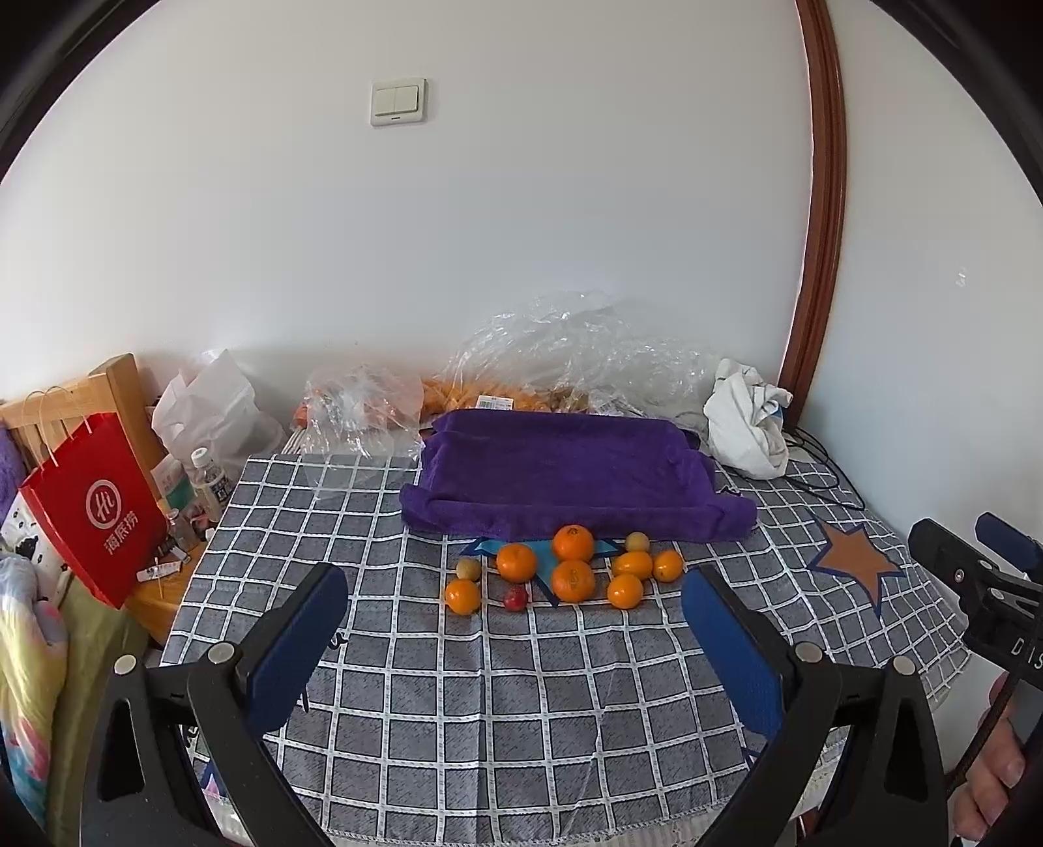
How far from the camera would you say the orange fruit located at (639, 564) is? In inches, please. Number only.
14.5
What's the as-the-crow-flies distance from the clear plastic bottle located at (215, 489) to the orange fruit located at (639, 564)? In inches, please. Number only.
22.7
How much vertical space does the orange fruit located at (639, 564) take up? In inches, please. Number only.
0.9
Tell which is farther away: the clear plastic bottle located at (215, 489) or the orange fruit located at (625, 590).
clear plastic bottle
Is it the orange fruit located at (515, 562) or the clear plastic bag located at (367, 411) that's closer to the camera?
orange fruit
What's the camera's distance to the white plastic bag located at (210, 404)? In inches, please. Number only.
19.9
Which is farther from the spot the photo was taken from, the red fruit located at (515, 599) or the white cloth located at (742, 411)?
white cloth
